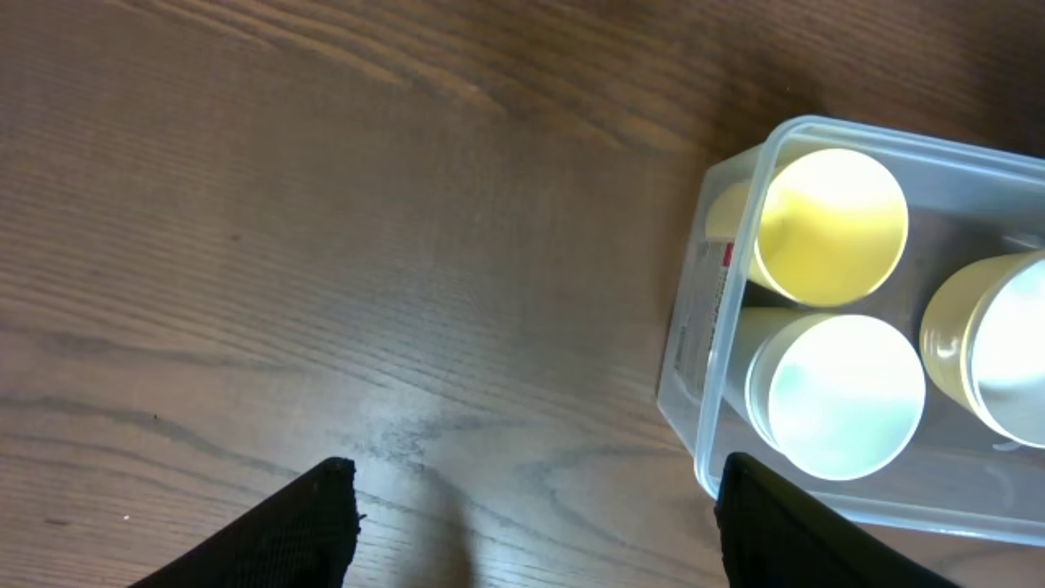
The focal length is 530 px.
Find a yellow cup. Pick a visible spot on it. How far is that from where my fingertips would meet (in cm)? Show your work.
Where the fingertips would meet: pixel (521, 482), depth ≈ 9.5 cm
Yellow cup: pixel (833, 226), depth ≈ 29.0 cm
Ahead = object depth − fingertip depth = 29.0 − 9.5 = 19.5 cm
Right of the fingertips ≈ 17.0 cm
Down from the fingertips ≈ -7.1 cm
Straight-line distance = √(ahead² + right² + down²) = √(19.5² + 17.0² + (-7.1)²) = 26.8 cm
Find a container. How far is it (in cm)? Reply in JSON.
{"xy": [959, 487], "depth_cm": 37.6}
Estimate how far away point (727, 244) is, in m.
0.254
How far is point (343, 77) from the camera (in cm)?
30.7
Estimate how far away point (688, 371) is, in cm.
29.1
